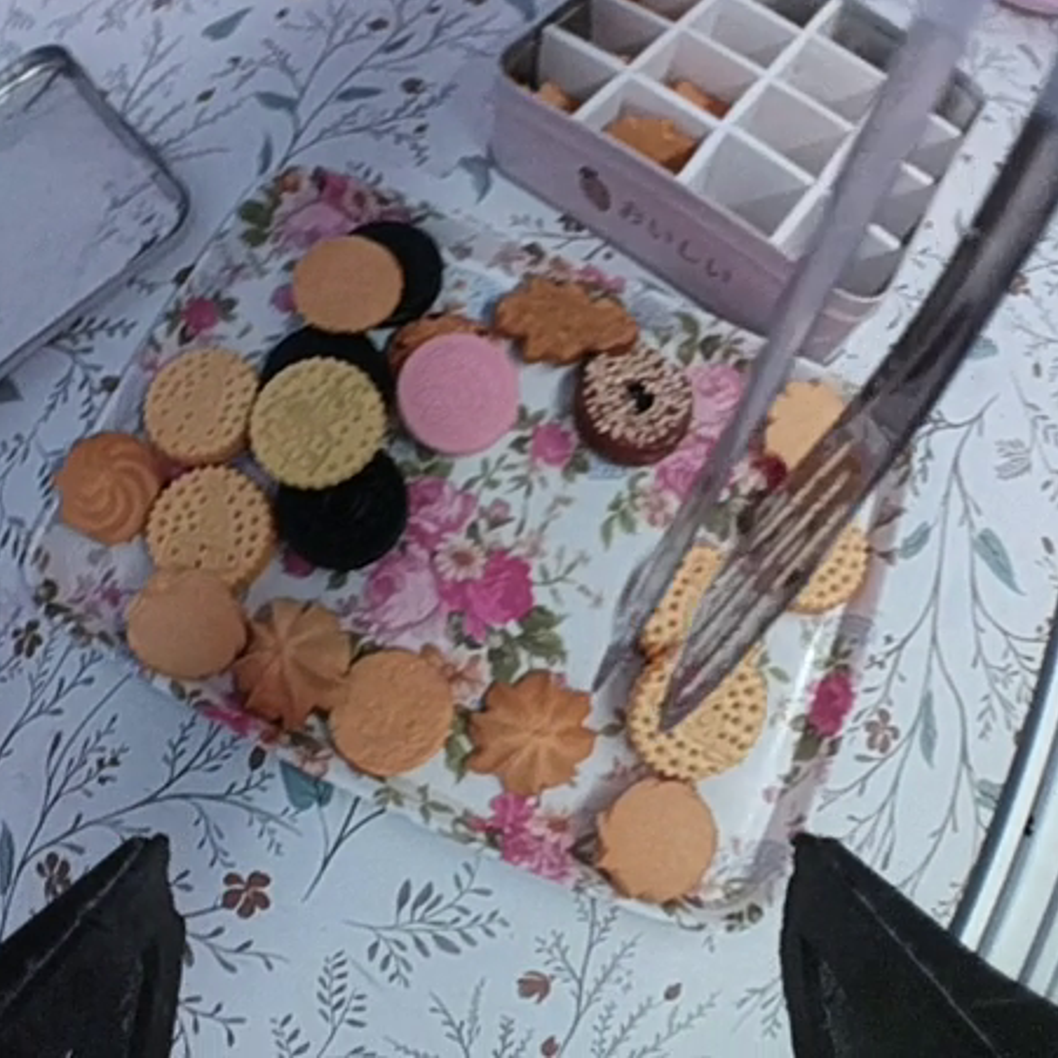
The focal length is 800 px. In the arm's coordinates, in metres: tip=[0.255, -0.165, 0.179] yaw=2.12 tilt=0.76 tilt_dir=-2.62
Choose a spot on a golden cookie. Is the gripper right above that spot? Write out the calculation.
Golden cookie: at (195, 411)
Spot straight below the gripper: (468, 796)
Offset right in the picture ≈ -0.102 m
Offset up in the picture ≈ 0.135 m
Picture right, in the arm's axes = (cos(yaw), sin(yaw)) = (cos(2.12), sin(2.12)) = (-0.522, 0.853)
Picture up, in the arm's axes = (-sin(yaw), cos(yaw)) = (-0.853, -0.522)
Move = offset right × picture right + offset up × picture up = -0.102 × (-0.522, 0.853) + 0.135 × (-0.853, -0.522) = (-0.062, -0.157) m
Target = tip + move = (0.255, -0.165) + (-0.062, -0.157) = (0.193, -0.322) m
Length of the move = √((-0.062)² + (-0.157)²) = 0.169 m
Lined up (within 0.02 m)? 0.169 ≥ 0.02, so no
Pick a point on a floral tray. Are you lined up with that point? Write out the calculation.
Floral tray: at (524, 540)
Spot straight below the gripper: (468, 796)
Offset right in the picture ≈ 0.020 m
Offset up in the picture ≈ 0.090 m
Picture right, in the arm's axes = (cos(yaw), sin(yaw)) = (cos(2.12), sin(2.12)) = (-0.522, 0.853)
Picture up, in the arm's axes = (-sin(yaw), cos(yaw)) = (-0.853, -0.522)
Move = offset right × picture right + offset up × picture up = 0.020 × (-0.522, 0.853) + 0.090 × (-0.853, -0.522) = (-0.087, -0.030) m
Target = tip + move = (0.255, -0.165) + (-0.087, -0.030) = (0.168, -0.195) m
Length of the move = √((-0.087)² + (-0.030)²) = 0.092 m
Lined up (within 0.02 m)? 0.092 ≥ 0.02, so no
